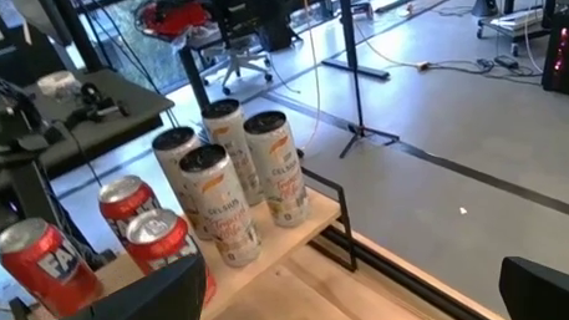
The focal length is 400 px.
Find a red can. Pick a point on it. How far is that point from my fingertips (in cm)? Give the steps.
Where the fingertips would meet: pixel (364, 270), depth ≈ 10.9 cm
Red can: pixel (127, 199), depth ≈ 48.2 cm
Ahead = object depth - fingertip depth = 48.2 - 10.9 = 37.3 cm
Right of the fingertips ≈ -24.8 cm
Down from the fingertips ≈ -2.0 cm
Total distance = √(ahead² + right² + down²) = √(37.3² + (-24.8)² + (-2.0)²) = 44.8 cm
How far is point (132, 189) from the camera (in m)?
0.490
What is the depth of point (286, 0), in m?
2.418
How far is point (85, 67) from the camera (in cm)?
129.6
